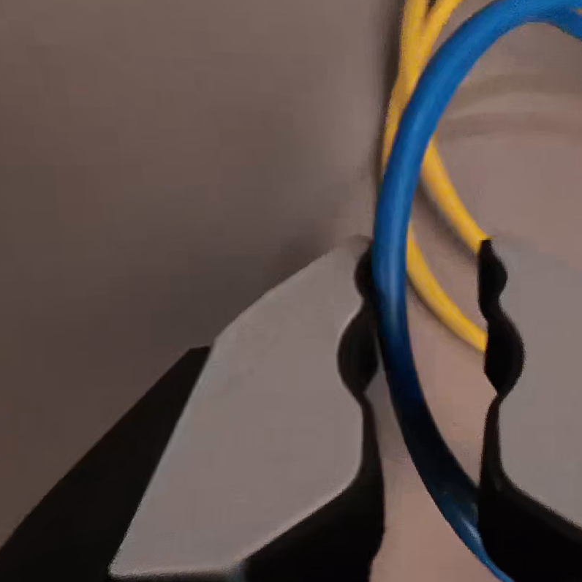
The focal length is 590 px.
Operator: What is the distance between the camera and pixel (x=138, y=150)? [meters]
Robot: 0.174 metres
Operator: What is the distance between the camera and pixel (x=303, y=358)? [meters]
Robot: 0.096 metres
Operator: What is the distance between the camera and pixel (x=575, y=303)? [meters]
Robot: 0.095 metres
